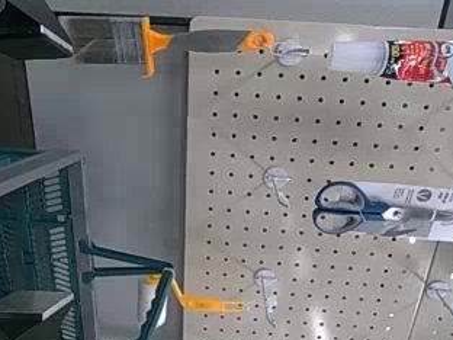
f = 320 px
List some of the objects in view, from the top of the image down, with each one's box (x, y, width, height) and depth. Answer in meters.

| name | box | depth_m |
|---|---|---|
| orange scraper brush | [141, 17, 135, 61] | 0.346 |
| white pegboard hook | [273, 39, 39, 28] | 0.417 |
| white pegboard hook | [263, 167, 29, 41] | 0.467 |
| blue-handled scissors | [312, 182, 93, 52] | 0.381 |
| white pegboard hook | [254, 269, 23, 58] | 0.520 |
| yellow-handled paint roller | [138, 275, 110, 52] | 0.441 |

